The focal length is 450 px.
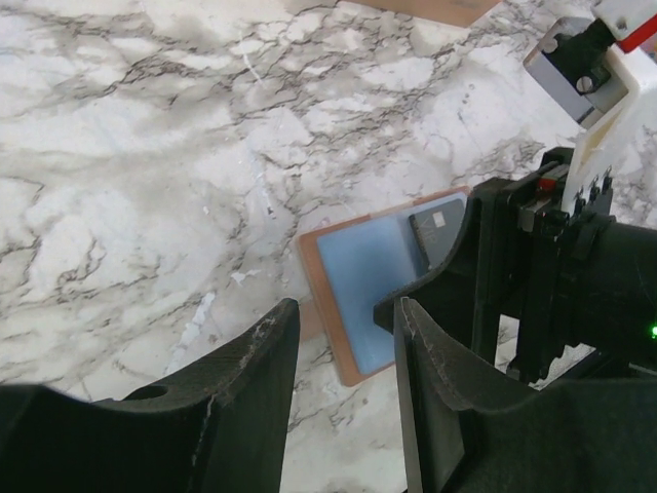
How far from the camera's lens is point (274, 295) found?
0.280m

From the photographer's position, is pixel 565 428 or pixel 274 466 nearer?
pixel 565 428

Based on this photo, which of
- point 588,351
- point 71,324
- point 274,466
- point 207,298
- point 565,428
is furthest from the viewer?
point 588,351

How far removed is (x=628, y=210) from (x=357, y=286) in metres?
0.370

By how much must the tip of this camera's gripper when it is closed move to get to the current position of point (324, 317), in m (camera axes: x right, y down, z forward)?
(-0.009, 0.026, 0.140)

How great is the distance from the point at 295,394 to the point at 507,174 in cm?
26.6

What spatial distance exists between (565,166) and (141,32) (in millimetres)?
243

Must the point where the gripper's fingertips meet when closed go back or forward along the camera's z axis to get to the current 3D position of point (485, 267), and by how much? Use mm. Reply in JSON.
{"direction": "forward", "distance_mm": 25}

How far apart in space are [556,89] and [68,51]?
0.245 metres

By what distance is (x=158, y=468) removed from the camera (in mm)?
55

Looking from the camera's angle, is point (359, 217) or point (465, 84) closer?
point (359, 217)

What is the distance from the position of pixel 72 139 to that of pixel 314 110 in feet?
0.477

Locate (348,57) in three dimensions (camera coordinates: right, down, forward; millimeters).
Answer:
(15, -140, 329)

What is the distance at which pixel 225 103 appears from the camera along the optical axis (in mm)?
284

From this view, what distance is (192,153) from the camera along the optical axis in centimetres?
27.1

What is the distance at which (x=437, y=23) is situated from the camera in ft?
1.234

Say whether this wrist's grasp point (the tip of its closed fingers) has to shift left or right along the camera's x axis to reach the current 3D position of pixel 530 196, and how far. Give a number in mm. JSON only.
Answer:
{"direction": "right", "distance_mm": 73}

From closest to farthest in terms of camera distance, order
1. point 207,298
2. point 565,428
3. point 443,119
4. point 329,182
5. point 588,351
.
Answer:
point 565,428 → point 207,298 → point 329,182 → point 443,119 → point 588,351

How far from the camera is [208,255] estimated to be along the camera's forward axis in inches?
10.47

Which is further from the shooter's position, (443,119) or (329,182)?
(443,119)

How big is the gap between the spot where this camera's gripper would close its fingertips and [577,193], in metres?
0.101

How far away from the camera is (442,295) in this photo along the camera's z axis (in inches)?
8.35

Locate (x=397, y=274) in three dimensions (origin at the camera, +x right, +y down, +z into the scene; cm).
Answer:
(5.0, 2.0, 31.2)

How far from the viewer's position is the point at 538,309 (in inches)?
6.95

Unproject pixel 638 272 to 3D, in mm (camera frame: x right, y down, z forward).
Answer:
(118, 10, 158)

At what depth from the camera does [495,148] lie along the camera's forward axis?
1.268 feet
